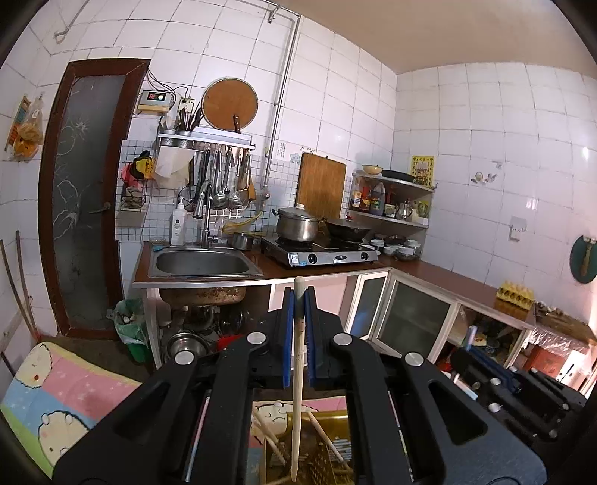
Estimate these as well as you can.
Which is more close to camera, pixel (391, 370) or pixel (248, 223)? pixel (391, 370)
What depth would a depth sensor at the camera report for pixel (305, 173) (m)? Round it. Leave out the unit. 1.7
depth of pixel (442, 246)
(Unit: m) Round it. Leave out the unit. 1.7
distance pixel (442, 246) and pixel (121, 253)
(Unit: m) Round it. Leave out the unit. 2.4
